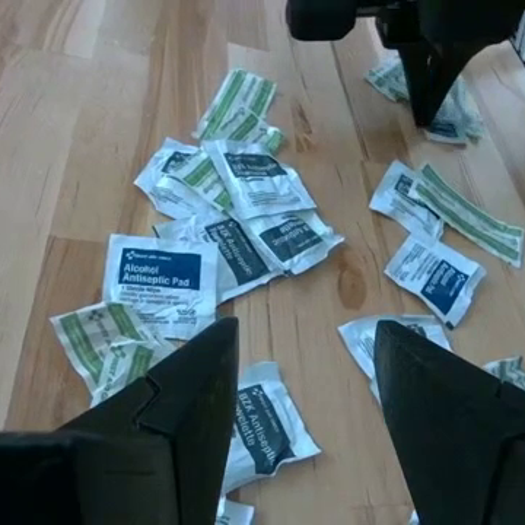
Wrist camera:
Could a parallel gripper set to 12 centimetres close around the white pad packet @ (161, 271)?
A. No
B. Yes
B
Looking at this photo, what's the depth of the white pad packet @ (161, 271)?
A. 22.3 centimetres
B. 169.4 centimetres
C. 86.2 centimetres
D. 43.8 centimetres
A
